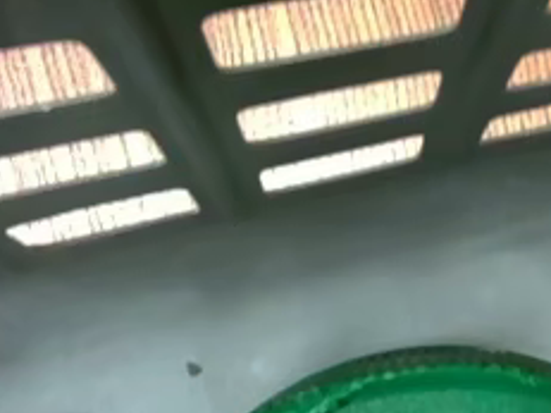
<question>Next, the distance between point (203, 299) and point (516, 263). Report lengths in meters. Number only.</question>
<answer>0.059</answer>
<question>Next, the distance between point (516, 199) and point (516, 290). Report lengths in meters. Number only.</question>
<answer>0.018</answer>
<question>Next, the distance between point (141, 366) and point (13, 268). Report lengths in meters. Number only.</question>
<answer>0.028</answer>
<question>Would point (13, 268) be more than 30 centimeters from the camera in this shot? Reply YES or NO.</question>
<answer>NO</answer>
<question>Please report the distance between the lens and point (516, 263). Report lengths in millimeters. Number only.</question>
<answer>146</answer>
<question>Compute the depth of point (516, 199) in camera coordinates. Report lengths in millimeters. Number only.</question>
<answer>145</answer>
